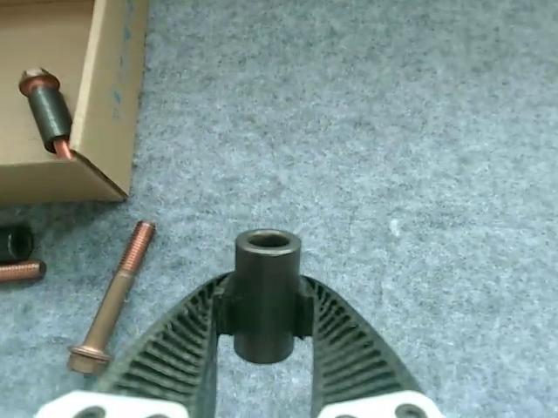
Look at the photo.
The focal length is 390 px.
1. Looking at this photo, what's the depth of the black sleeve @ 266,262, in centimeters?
About 10.7cm.
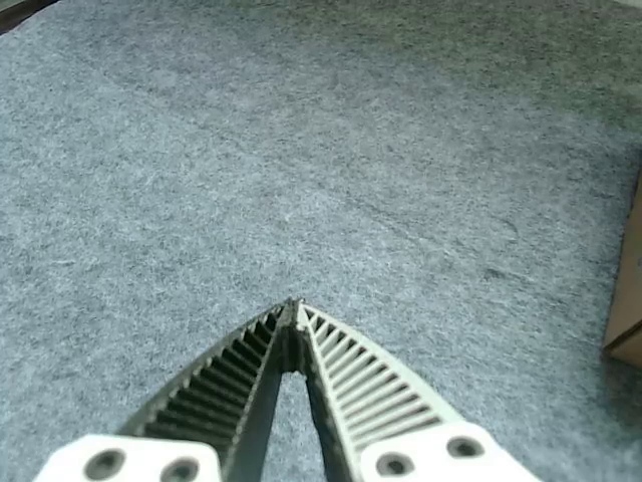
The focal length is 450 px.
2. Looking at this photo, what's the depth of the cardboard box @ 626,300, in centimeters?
About 20.2cm.
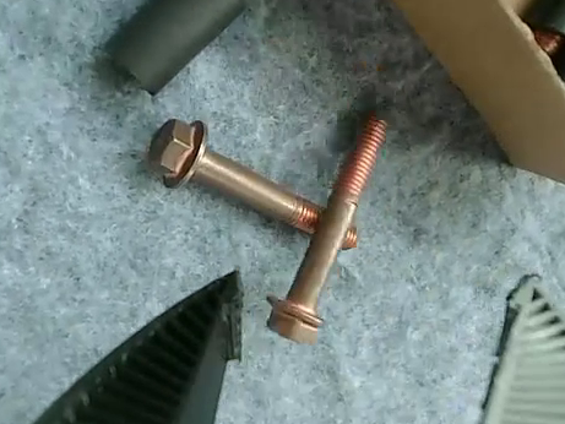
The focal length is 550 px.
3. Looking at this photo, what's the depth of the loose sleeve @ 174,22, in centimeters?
About 13.8cm.
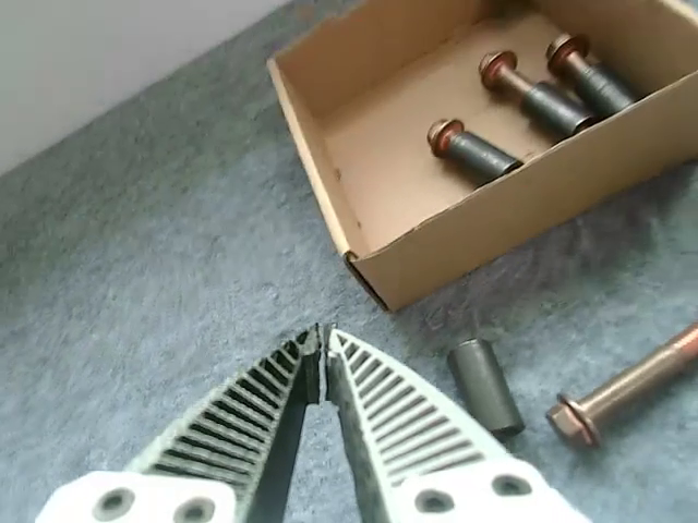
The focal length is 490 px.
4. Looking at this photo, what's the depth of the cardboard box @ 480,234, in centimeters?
About 19.9cm.
